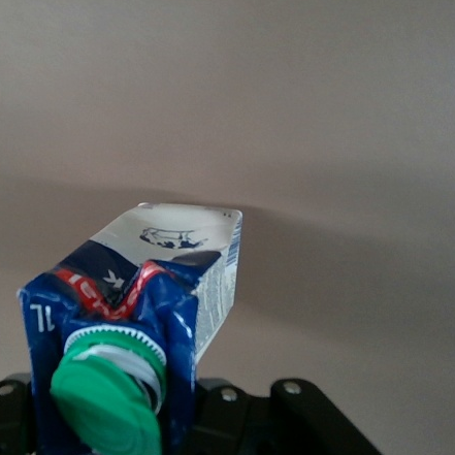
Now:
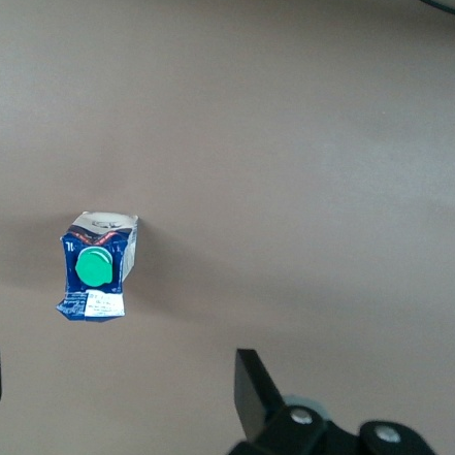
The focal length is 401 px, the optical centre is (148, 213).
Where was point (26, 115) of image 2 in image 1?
[92, 85]
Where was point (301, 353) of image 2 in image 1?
out of view
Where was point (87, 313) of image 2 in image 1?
out of view
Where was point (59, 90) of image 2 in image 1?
[142, 38]
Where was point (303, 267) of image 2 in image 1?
out of view
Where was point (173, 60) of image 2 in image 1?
out of view
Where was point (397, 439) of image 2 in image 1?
on the gripper
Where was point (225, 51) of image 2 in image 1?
out of view
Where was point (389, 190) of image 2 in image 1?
out of view
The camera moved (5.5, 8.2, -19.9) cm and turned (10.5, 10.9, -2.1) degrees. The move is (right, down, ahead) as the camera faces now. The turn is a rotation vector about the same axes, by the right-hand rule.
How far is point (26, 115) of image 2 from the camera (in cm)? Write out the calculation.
Match in image 1: (92, 85)
Lens distortion: small
Corrected for the turn = (92, 85) rotated by (-10.5, -10.9, 2.1) degrees = (19, 155)
Disparity in y = 155 - 115 = 40 px
Pixels from centre = 155 - 213 = -58 px
Depth = (focal length * move down - pixels from centre * move ahead) / disparity = (401 * 8.2 - (-58) * (-19.9)) / 40 = (3288.2 - 1154.2) / 40 = 2134 / 40 = 53.4 cm
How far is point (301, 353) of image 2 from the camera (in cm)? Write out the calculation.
Match in image 1: out of view, so can't triangulate
Depth by eye ~ 55.9 cm
